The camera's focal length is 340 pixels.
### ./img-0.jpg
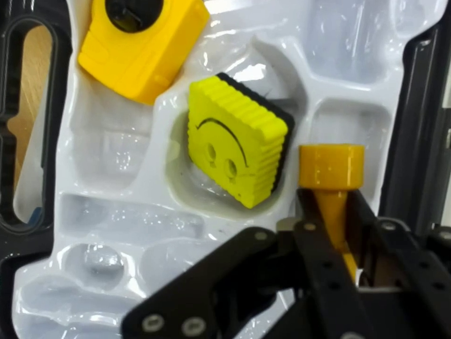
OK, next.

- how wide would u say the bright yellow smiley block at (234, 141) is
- about 5 centimetres
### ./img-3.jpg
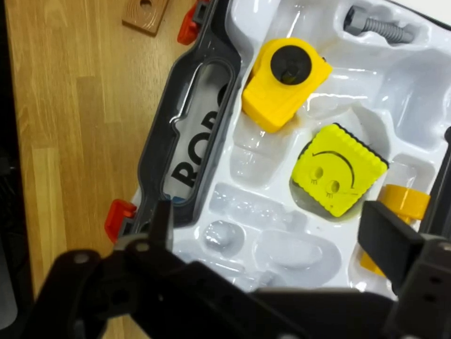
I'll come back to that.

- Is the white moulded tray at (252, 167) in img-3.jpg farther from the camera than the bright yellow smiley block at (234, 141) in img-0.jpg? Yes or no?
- yes
